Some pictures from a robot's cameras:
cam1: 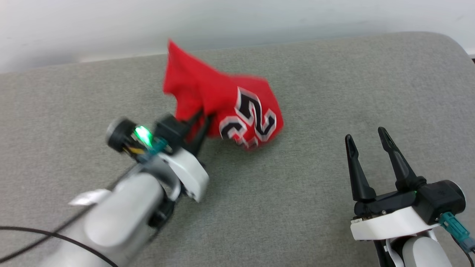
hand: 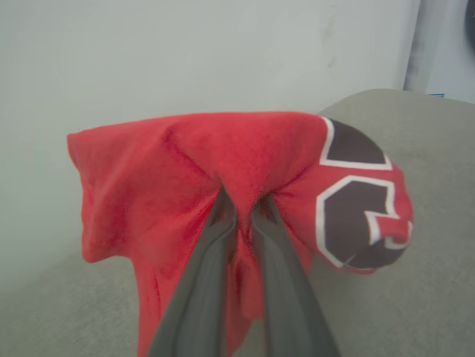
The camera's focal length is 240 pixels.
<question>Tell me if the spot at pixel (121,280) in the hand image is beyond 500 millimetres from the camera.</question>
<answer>No</answer>
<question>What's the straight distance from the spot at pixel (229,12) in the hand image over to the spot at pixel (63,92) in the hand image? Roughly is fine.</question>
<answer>324 millimetres</answer>
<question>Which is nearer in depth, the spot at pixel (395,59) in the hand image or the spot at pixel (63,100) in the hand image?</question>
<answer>The spot at pixel (63,100) in the hand image</answer>
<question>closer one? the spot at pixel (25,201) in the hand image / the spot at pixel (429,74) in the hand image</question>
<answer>The spot at pixel (25,201) in the hand image</answer>
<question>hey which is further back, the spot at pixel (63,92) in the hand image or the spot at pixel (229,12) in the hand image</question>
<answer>The spot at pixel (229,12) in the hand image</answer>
